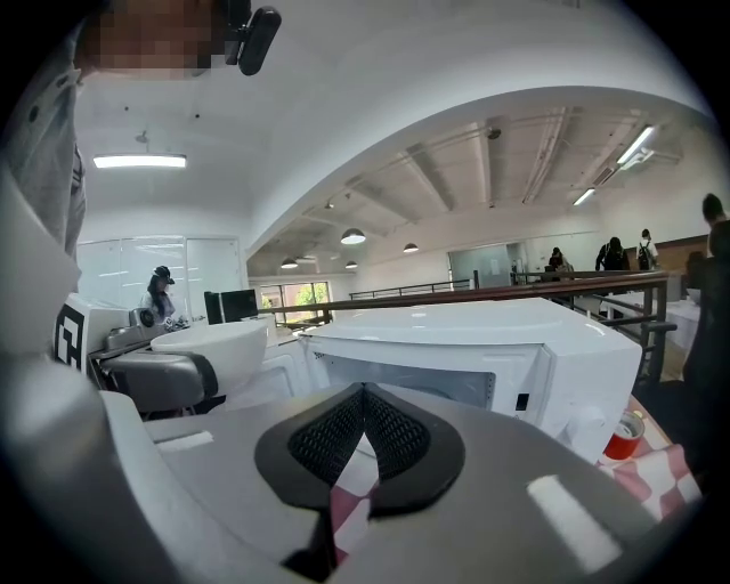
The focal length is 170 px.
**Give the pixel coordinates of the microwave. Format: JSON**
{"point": [479, 353]}

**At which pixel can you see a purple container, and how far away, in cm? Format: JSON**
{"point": null, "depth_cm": null}

